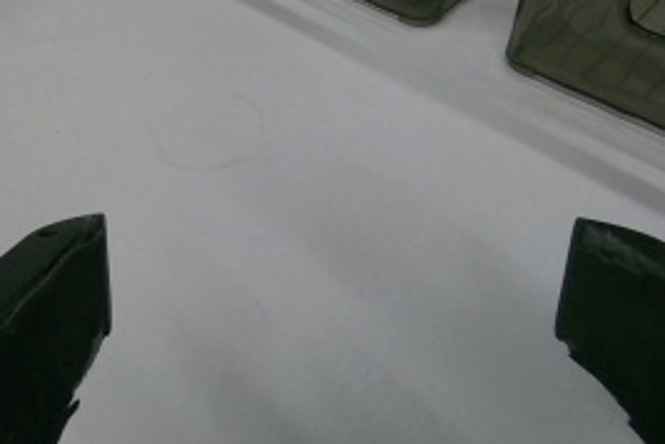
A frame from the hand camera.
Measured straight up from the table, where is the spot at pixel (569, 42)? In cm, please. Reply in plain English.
It's 1.8 centimeters up.
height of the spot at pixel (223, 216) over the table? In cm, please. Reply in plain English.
Its height is 0.0 centimeters.
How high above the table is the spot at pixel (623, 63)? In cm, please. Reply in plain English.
Its height is 1.9 centimeters.
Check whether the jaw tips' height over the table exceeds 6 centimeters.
No
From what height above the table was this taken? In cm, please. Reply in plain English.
It's 13.7 centimeters up.
